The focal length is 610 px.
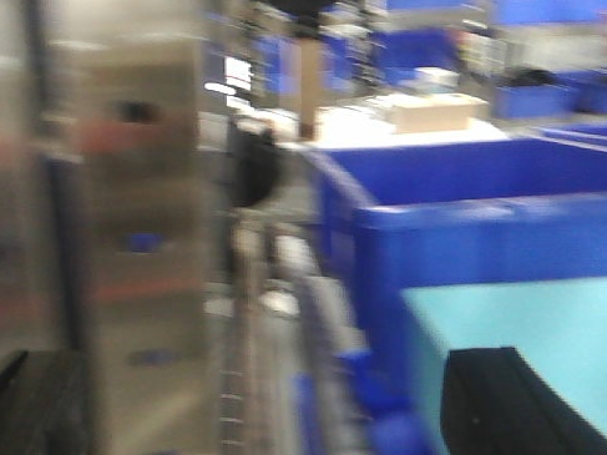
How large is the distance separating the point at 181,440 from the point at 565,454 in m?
0.21

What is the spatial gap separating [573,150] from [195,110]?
79.5cm

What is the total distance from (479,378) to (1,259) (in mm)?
192

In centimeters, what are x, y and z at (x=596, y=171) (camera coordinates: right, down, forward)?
(39.4, -7.7, 87.3)

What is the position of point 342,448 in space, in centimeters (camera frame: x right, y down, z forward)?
(2.9, 16.9, 48.4)

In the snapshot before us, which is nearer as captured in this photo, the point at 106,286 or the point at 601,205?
the point at 106,286

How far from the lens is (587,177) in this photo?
884mm

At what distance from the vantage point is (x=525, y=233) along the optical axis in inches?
20.50

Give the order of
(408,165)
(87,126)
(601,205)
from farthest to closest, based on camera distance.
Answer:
(408,165) → (601,205) → (87,126)

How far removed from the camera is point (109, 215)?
0.762 feet

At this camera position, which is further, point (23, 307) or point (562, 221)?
point (562, 221)

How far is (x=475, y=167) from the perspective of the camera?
36.01 inches

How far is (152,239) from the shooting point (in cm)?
24.1

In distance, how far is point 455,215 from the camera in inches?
19.78

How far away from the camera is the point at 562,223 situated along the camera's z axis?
1.711 feet

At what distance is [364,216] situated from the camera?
20.42 inches

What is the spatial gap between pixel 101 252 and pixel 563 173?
81.0 cm

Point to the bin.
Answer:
(559,319)
